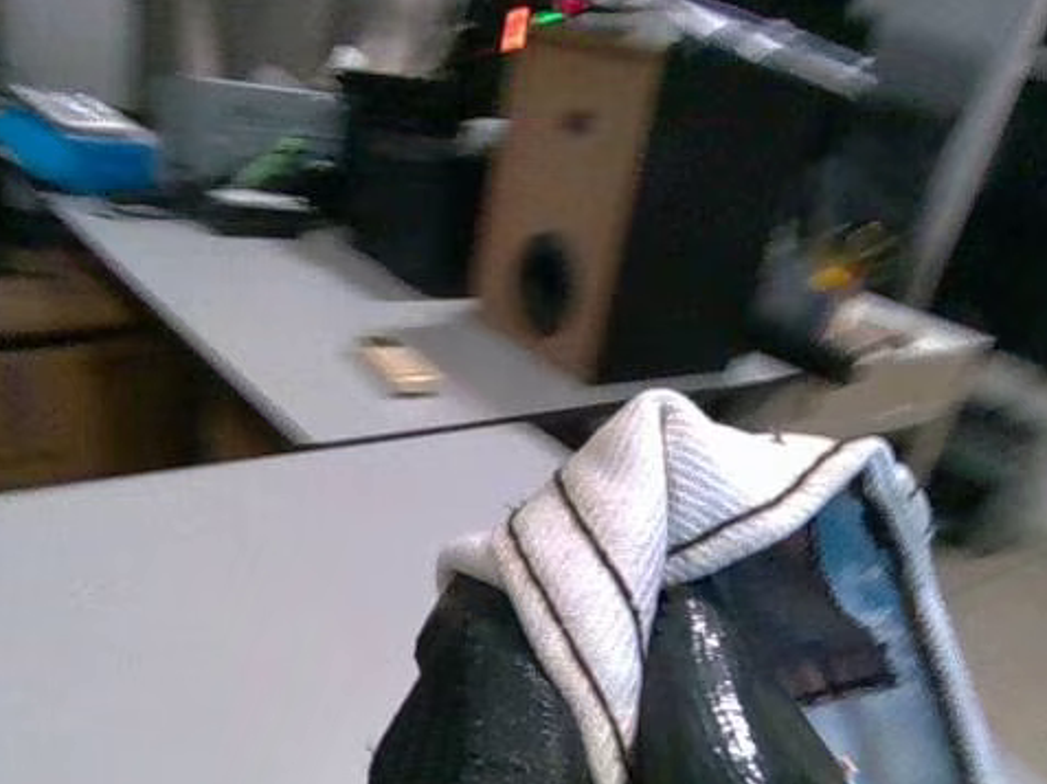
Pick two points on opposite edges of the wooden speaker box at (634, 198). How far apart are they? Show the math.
True size ≈ 32.7 cm
Endpoints: (576, 374), (686, 43)
Apparent size = √((686 − 576)² + (374 − 43)²) = 349 px
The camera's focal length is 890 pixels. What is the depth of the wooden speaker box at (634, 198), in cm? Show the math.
Depth = focal length × true size / apparent size = 890 × 32.7 / 349 = 83.4 cm
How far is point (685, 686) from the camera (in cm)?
6.6
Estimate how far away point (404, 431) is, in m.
0.808
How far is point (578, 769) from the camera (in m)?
0.063
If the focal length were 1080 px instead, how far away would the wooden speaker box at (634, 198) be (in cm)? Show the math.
Depth = focal length × true size / apparent size = 1080 × 32.7 / 349 = 101.2 cm
